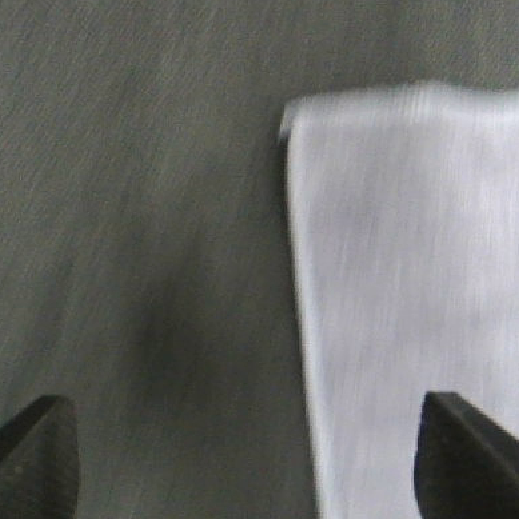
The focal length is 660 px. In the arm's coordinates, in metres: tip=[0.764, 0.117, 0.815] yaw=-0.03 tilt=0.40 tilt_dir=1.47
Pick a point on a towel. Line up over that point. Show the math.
Towel: pixel (490, 311)
Going straight down, the gripper lands at: (232, 381)
Offset right in the picture ≈ 0.080 m
Offset up in the picture ≈ 0.022 m
Picture right, in the arm's axes = (cos(yaw), sin(yaw)) = (cos(-0.03), sin(-0.03)) = (1.000, -0.030)
Picture up, in the arm's axes = (-sin(yaw), cos(yaw)) = (0.030, 1.000)
Move = offset right · picture right + offset up · picture up = 0.080 · (1.000, -0.030) + 0.022 · (0.030, 1.000) = (0.081, 0.020) m
Goal = tip + move = (0.764, 0.117) + (0.081, 0.020) = (0.845, 0.137) m
Length of the move = √(0.081² + 0.020²) = 0.083 m
Lined up to begin with (within 0.02 m)? 0.083 ≥ 0.02, so no
